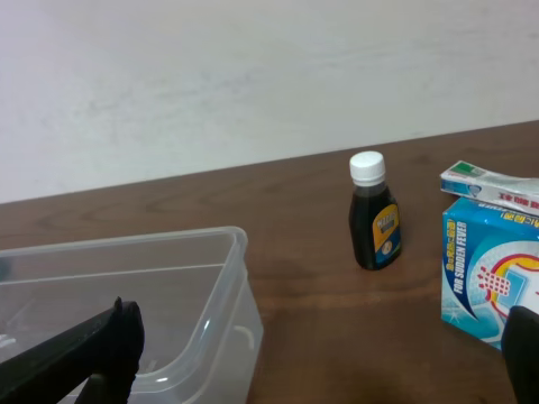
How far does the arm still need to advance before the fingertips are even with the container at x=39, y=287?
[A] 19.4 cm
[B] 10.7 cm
A
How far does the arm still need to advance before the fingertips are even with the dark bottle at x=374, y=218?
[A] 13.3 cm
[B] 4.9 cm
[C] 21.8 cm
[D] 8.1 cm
C
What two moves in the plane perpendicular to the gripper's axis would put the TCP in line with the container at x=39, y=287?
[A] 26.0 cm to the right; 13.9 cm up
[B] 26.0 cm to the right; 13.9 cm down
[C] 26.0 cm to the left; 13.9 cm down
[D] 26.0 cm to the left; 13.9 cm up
C
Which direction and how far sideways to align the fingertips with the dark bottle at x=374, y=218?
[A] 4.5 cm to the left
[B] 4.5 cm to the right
B
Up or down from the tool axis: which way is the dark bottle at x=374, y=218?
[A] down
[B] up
A
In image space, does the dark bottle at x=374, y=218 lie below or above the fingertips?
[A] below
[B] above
B
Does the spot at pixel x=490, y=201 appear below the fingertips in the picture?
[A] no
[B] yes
A
